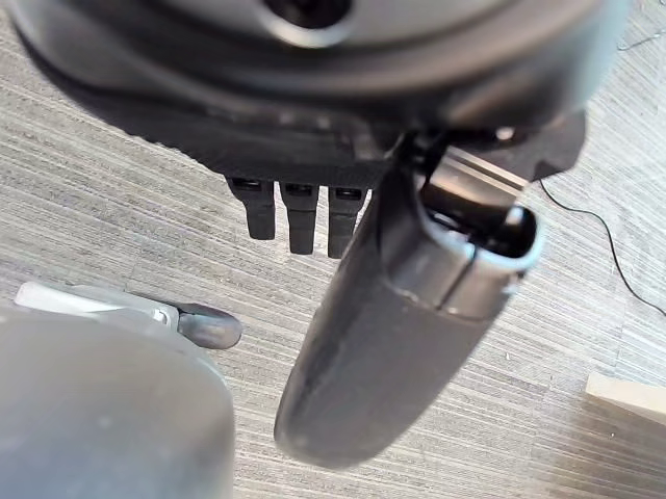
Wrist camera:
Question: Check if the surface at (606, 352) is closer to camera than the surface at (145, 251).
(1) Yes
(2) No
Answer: 2

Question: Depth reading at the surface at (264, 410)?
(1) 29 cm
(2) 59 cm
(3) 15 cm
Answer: 2

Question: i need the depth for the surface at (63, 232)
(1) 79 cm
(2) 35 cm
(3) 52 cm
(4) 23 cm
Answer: 3

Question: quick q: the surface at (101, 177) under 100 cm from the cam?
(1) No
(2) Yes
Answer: 2

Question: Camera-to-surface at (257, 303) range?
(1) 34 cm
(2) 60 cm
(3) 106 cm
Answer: 2

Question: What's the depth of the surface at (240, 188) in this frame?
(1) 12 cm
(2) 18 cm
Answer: 1

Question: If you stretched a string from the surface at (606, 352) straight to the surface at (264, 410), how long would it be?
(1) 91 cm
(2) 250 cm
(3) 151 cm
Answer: 1

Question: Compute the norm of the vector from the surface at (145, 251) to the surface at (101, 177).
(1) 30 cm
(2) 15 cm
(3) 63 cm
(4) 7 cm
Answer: 2

